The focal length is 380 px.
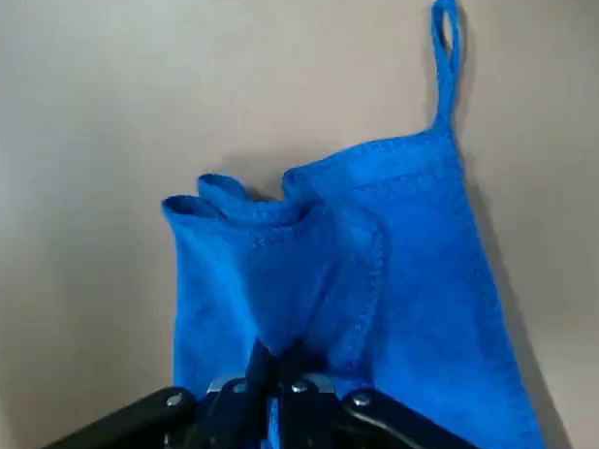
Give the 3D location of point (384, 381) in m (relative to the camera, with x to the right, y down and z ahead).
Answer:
(0.035, 0.065, 0.155)

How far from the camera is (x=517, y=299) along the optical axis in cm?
13.7

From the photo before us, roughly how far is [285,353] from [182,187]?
0.331 ft

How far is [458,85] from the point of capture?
140 millimetres

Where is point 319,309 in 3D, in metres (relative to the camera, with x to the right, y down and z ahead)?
(0.008, 0.035, 0.153)

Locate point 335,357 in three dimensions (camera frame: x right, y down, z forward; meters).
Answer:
(0.015, 0.054, 0.153)

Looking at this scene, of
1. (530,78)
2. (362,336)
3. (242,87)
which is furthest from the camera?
(242,87)

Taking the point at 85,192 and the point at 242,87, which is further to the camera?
the point at 85,192

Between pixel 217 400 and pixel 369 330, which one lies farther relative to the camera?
pixel 369 330

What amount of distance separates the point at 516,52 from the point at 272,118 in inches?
3.82

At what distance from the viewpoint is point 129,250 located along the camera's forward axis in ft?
0.675

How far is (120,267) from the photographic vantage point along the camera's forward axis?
0.209 meters

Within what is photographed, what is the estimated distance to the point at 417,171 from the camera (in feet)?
0.477

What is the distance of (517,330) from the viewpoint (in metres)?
0.138

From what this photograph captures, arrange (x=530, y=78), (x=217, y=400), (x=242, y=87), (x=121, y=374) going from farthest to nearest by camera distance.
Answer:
(x=121, y=374) > (x=242, y=87) > (x=530, y=78) > (x=217, y=400)

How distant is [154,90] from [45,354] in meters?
0.180

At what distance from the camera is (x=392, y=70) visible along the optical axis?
5.86 inches

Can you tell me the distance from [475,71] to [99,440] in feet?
0.532

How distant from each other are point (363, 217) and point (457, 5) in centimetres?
8.6

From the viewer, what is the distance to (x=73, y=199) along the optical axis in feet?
0.719

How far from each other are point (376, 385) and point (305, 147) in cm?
10.5

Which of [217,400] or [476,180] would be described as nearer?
[217,400]

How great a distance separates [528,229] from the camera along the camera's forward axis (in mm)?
133
